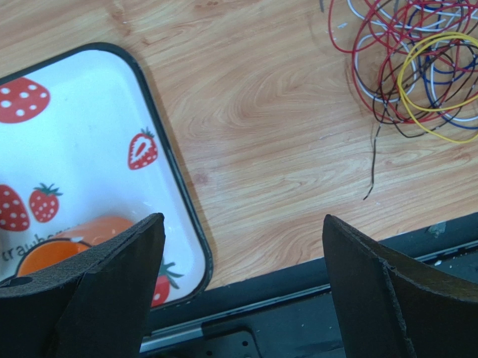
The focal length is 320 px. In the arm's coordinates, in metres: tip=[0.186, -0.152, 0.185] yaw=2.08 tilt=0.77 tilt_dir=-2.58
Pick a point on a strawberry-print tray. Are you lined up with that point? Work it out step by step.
Strawberry-print tray: at (47, 149)
Where the gripper would land if lowered vertically: (252, 181)
Offset right in the picture ≈ -0.208 m
Offset up in the picture ≈ 0.029 m
Picture right, in the arm's axes = (cos(yaw), sin(yaw)) = (cos(2.08), sin(2.08)) = (-0.487, 0.873)
Picture up, in the arm's axes = (-sin(yaw), cos(yaw)) = (-0.873, -0.487)
Move = offset right × picture right + offset up × picture up = -0.208 × (-0.487, 0.873) + 0.029 × (-0.873, -0.487) = (0.076, -0.196) m
New position = tip + move = (0.186, -0.152) + (0.076, -0.196) = (0.262, -0.348) m
Distance to move = √(0.076² + (-0.196)²) = 0.210 m
Lined up (within 0.02 m)? 0.210 ≥ 0.02, so no
